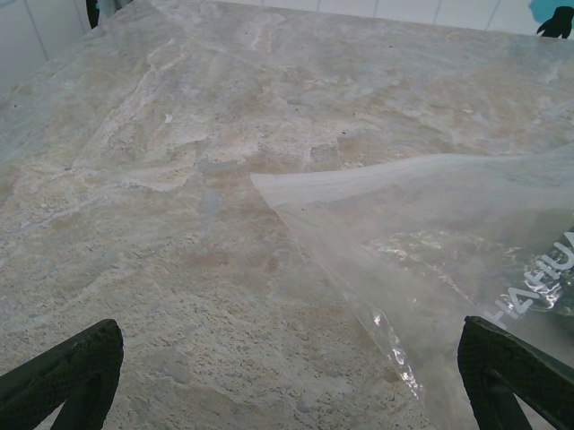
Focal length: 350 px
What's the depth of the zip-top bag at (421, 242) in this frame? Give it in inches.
Close to 7.1 in.
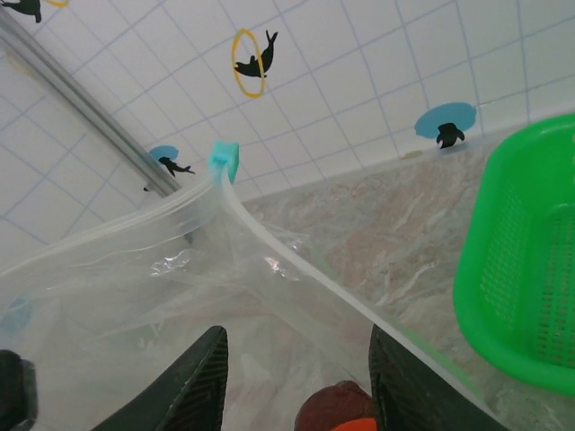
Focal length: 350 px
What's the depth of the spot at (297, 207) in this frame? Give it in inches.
Close to 25.3 in.
